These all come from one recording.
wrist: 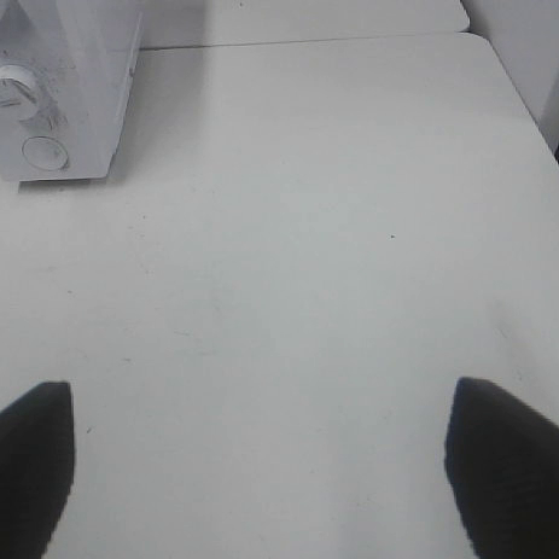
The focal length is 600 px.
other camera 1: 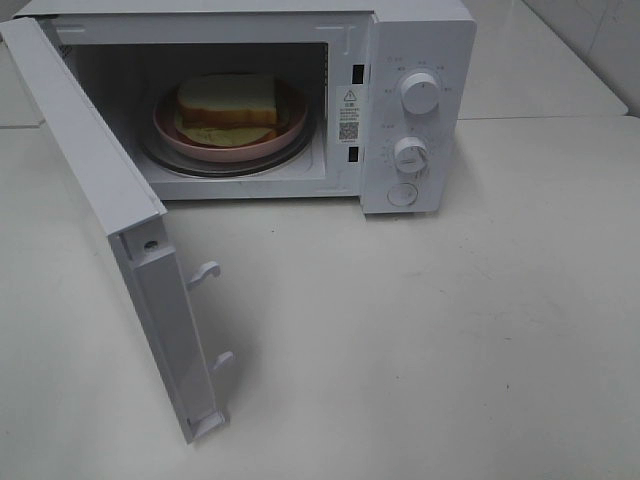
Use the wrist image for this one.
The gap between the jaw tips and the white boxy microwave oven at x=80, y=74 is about four hundred three millimetres.
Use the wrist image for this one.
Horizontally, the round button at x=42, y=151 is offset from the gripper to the left.
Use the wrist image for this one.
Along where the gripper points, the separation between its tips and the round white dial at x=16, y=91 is three hundred sixty-one millimetres.
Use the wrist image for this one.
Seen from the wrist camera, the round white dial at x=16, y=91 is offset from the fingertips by one hundred seventy millimetres to the left.
